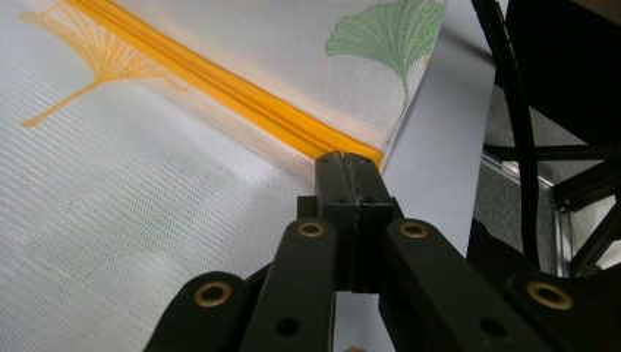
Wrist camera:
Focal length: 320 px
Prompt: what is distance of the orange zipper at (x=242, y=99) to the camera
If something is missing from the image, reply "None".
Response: 118 millimetres

